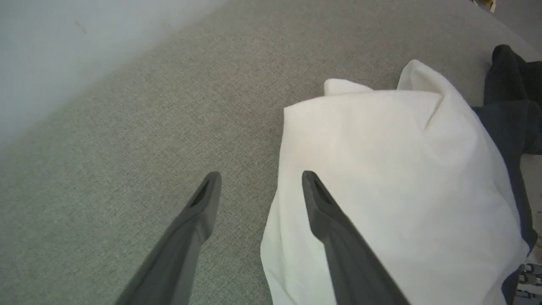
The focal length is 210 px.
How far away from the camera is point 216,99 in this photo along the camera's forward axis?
231 millimetres

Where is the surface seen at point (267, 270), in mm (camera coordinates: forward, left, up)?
(163, 1, -95)

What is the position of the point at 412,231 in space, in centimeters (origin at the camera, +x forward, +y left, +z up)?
(16.8, -11.7, -6.9)

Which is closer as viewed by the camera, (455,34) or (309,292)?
(309,292)

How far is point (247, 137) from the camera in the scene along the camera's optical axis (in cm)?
21.2

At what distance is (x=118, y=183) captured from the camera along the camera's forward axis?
7.34 inches

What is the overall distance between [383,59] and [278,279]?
0.291 metres

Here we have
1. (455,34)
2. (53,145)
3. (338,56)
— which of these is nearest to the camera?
(53,145)

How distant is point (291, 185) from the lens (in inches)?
6.81

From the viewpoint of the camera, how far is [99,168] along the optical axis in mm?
192

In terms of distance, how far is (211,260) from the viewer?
6.51 inches

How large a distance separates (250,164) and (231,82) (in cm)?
10.4

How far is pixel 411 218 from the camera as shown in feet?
0.560

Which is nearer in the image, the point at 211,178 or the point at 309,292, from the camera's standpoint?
the point at 211,178

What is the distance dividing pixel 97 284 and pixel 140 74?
21.2 centimetres

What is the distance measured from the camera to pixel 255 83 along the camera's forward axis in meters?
0.244

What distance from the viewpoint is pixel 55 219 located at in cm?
17.1

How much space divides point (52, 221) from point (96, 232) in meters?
0.043

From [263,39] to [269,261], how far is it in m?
0.261

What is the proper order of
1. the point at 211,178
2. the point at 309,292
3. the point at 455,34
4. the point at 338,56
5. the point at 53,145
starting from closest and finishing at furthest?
the point at 211,178 < the point at 309,292 < the point at 53,145 < the point at 338,56 < the point at 455,34

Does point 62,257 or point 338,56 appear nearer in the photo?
point 62,257

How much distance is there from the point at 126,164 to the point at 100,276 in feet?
0.304

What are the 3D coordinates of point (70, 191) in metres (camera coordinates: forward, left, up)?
(0.181, 0.179, -0.039)
